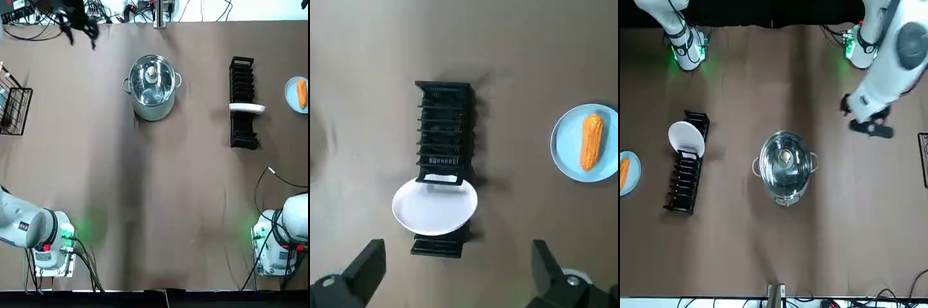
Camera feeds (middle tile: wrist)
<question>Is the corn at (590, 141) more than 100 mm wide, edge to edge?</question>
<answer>nope</answer>
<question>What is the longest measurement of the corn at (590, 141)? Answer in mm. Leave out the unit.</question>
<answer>131</answer>
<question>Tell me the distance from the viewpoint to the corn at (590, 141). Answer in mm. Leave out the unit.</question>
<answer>560</answer>
